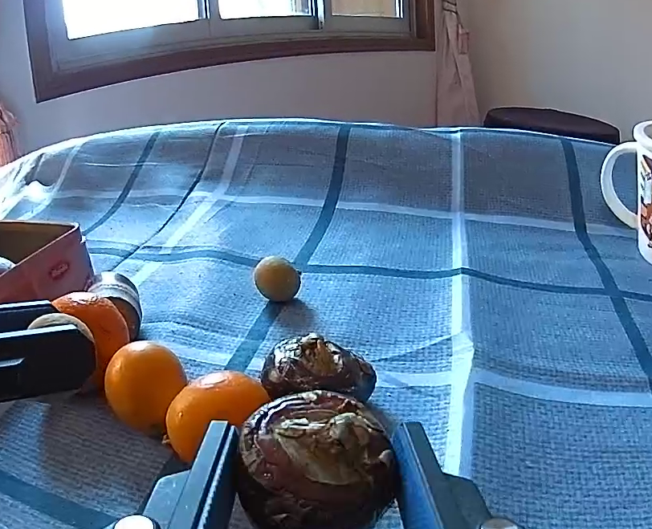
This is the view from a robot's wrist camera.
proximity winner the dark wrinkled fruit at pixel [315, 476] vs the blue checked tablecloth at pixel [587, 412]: dark wrinkled fruit
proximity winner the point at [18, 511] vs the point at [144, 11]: point at [18, 511]
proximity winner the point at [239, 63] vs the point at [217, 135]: point at [217, 135]
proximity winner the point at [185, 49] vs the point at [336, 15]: point at [185, 49]
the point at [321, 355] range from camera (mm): 186
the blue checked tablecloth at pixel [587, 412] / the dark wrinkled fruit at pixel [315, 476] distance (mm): 148
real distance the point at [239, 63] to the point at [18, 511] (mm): 1588
